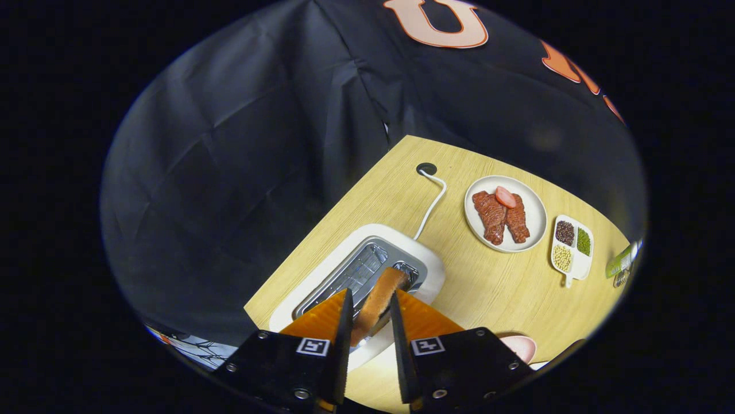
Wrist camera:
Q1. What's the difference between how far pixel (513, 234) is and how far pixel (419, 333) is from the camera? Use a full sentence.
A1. Relative to the camera, pixel (513, 234) is deeper than pixel (419, 333) by 0.220 metres.

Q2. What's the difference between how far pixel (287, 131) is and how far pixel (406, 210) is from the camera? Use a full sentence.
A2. Relative to the camera, pixel (287, 131) is deeper than pixel (406, 210) by 0.196 metres.

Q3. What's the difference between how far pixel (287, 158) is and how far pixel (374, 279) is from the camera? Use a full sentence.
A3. Relative to the camera, pixel (287, 158) is deeper than pixel (374, 279) by 0.495 metres.

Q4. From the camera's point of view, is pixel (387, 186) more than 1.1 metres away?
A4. no

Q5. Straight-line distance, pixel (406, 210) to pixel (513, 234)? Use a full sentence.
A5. The segment joining pixel (406, 210) and pixel (513, 234) has a length of 0.243 metres.

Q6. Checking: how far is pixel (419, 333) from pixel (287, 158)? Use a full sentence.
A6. The direct distance between pixel (419, 333) and pixel (287, 158) works out to 0.778 metres.

